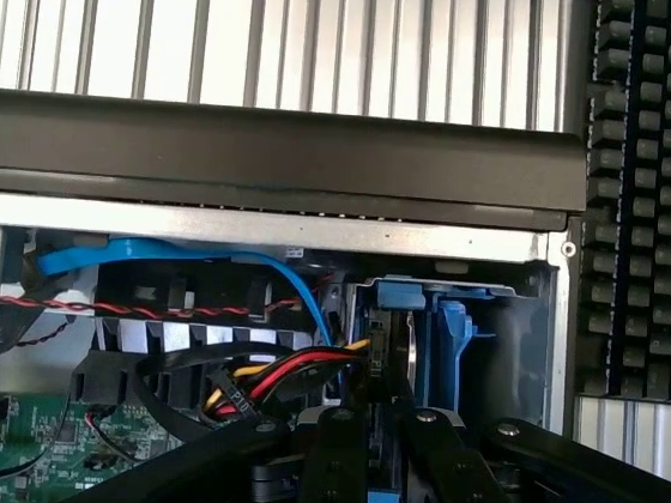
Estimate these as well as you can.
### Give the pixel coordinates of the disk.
<388, 363>

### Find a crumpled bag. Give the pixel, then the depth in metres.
I can't answer that: there isn't a crumpled bag in the photo.

